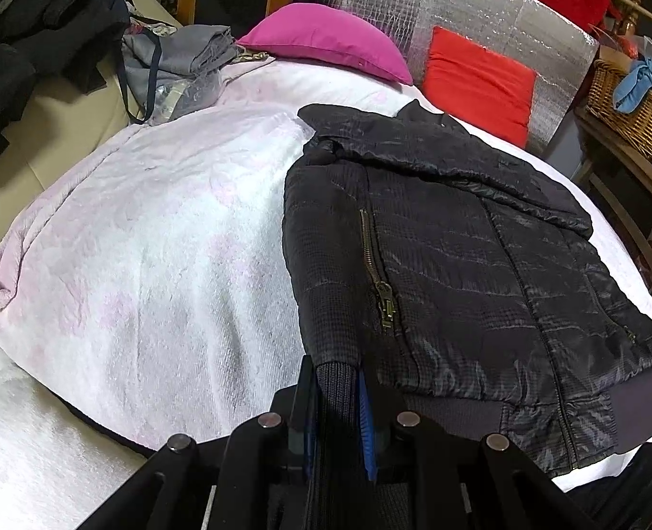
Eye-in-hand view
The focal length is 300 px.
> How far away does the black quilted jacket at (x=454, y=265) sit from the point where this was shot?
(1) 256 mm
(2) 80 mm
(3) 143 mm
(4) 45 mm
(1) 256 mm
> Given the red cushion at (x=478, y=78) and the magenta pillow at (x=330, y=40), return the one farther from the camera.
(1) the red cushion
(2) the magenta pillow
(1) the red cushion
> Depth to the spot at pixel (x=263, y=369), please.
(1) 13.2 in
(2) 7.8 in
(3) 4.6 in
(2) 7.8 in
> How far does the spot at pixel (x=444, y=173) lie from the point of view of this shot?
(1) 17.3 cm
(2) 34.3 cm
(2) 34.3 cm
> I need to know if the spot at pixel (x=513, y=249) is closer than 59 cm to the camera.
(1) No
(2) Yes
(2) Yes
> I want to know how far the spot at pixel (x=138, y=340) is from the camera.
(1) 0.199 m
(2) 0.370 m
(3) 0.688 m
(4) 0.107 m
(1) 0.199 m
